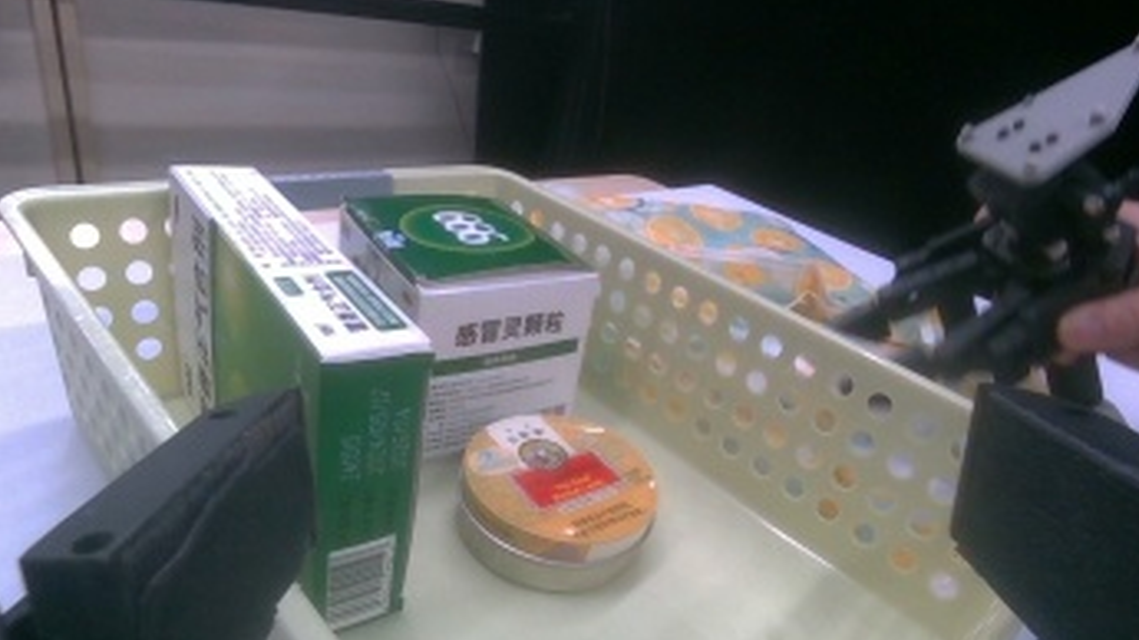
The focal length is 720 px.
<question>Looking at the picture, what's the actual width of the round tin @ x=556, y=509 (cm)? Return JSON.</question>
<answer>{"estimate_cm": 6.6}</answer>
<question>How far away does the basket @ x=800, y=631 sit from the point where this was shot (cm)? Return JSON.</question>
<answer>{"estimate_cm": 24.3}</answer>
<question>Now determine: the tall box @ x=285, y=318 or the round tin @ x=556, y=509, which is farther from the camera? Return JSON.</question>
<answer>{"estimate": "round tin"}</answer>
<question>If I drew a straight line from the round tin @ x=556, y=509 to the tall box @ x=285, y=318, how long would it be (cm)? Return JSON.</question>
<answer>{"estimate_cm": 10.8}</answer>
